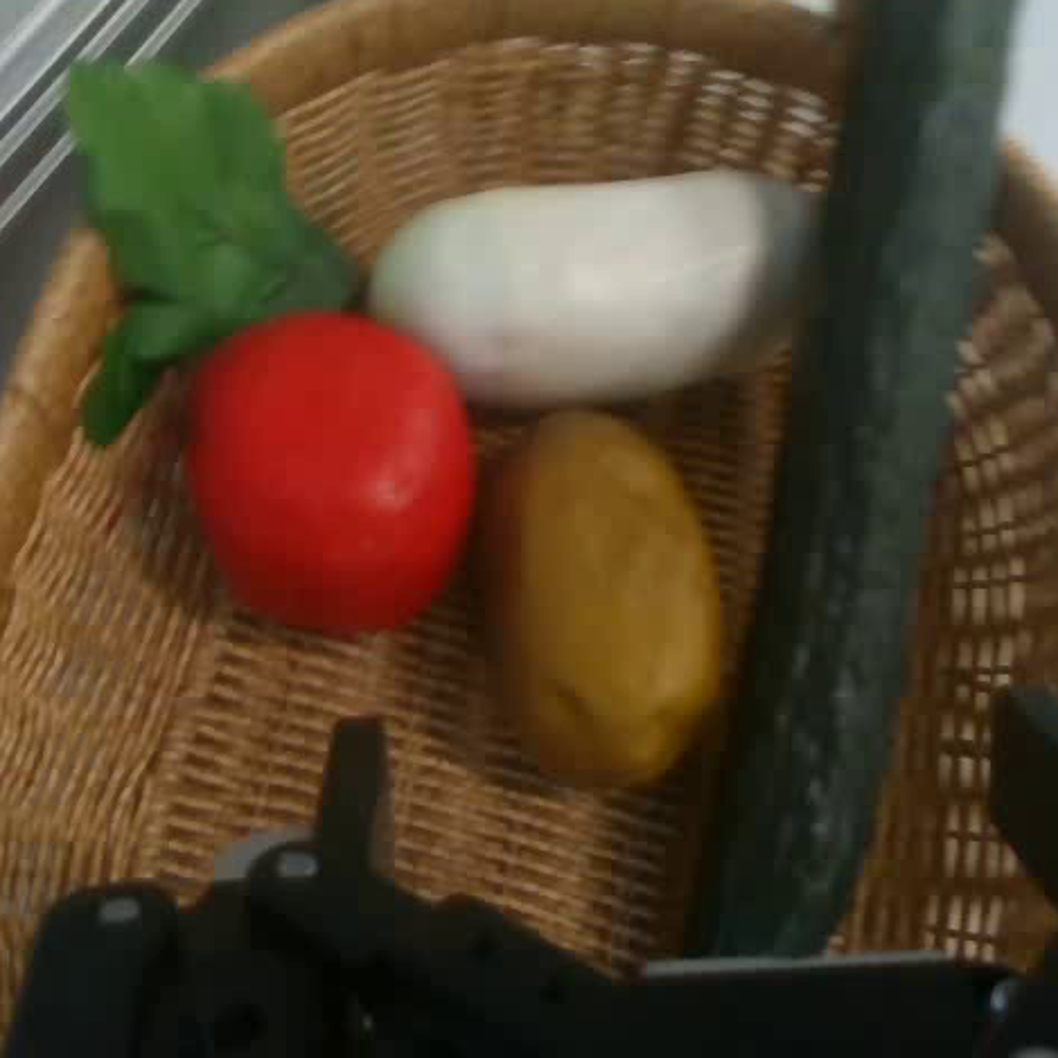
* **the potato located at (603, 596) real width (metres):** 0.052
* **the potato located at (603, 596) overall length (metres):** 0.089
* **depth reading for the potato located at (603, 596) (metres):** 0.299
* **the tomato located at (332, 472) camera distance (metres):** 0.299
